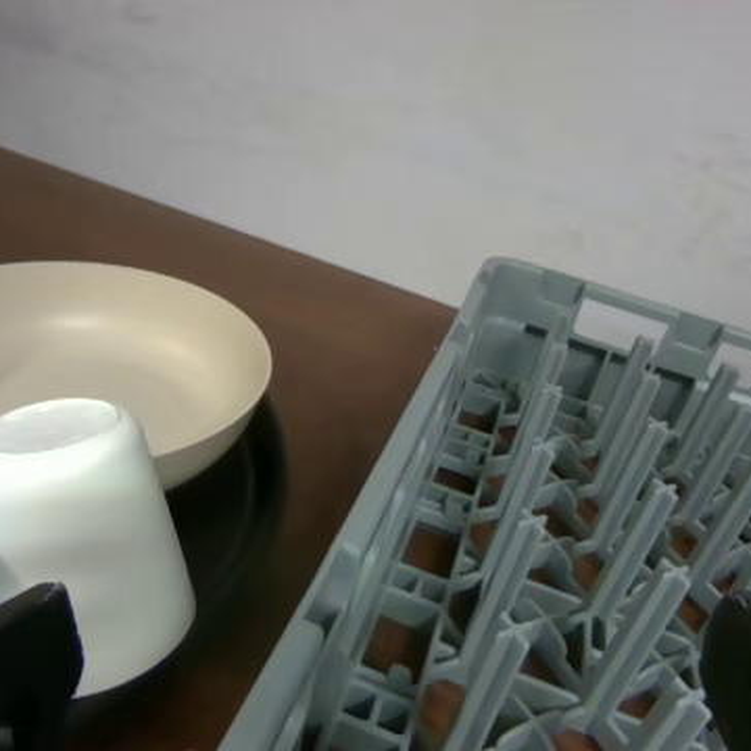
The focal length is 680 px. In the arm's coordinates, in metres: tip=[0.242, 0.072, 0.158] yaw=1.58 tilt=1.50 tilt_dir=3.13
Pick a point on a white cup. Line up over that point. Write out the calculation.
White cup: at (76, 530)
Going straight down, the gripper lands: below the image
Gap right in the image ≈ -0.084 m
Gap up in the image ≈ 0.098 m
Image right, in the arm's axes = (cos(yaw), sin(yaw)) = (cos(1.58), sin(1.58)) = (-0.009, 1.000)
Image up, in the arm's axes = (-sin(yaw), cos(yaw)) = (-1.000, -0.009)
Move = gap right × image right + gap up × image up = -0.084 × (-0.009, 1.000) + 0.098 × (-1.000, -0.009) = (-0.097, -0.085) m
Target = tip + move = (0.242, 0.072) + (-0.097, -0.085) = (0.145, -0.013) m
Length of the move = √((-0.097)² + (-0.085)²) = 0.129 m
Lined up to begin with (within 0.02 m)? 0.129 ≥ 0.02, so no
